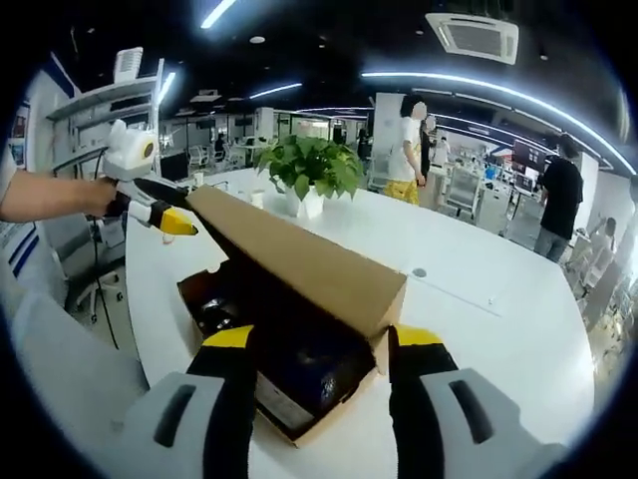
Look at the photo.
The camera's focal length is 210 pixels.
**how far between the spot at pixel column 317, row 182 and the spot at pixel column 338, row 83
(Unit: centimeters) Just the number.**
510.3

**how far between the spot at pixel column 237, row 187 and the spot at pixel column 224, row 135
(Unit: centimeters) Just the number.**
571.9

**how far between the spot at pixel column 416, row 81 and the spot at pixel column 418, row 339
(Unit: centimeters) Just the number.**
524.3

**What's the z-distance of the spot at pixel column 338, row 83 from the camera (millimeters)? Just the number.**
4203

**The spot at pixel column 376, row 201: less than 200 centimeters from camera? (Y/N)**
Y

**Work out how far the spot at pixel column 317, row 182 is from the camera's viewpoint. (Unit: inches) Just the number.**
25.2

